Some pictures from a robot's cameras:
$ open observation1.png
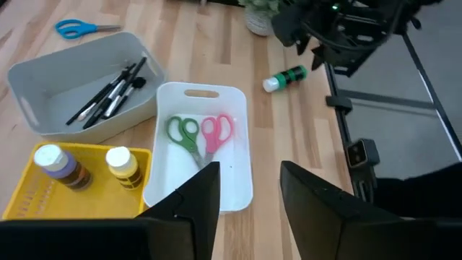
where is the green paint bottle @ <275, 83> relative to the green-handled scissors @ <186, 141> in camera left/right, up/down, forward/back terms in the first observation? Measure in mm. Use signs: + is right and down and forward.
+166, -116, +72
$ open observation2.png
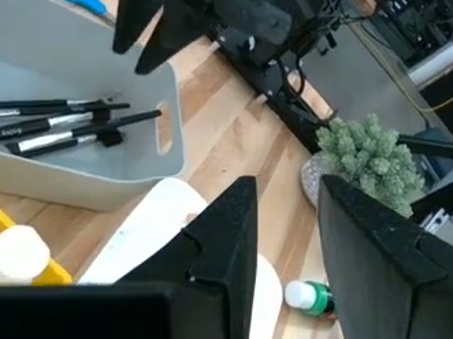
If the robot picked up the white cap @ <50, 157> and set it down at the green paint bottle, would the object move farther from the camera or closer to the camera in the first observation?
farther
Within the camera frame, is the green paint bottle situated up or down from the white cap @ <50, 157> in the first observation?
up
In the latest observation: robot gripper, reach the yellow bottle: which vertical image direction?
down
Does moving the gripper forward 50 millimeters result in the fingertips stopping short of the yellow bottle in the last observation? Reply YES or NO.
YES
